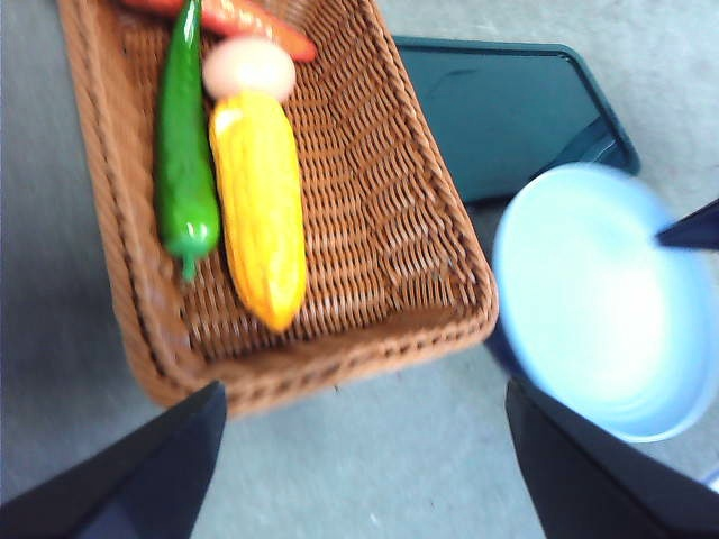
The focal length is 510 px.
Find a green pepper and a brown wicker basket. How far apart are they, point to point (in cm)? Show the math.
Green pepper: pixel (183, 146), depth ≈ 28.2 cm
Brown wicker basket: pixel (382, 226), depth ≈ 34.2 cm
Gap in the image plane ≈ 11.8 cm
Depth gap = 34.2 - 28.2 = 6.0 cm
Distance = sqrt(gap in the image plane^2 + depth gap^2) = sqrt(11.8^2 + 6.0^2) = 13.2 cm
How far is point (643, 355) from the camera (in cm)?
40.8
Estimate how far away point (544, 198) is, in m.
0.410
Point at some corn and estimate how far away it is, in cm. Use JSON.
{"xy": [258, 202], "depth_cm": 27.4}
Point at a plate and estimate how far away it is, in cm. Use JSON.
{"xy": [595, 303], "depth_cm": 41.2}
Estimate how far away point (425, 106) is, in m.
0.433
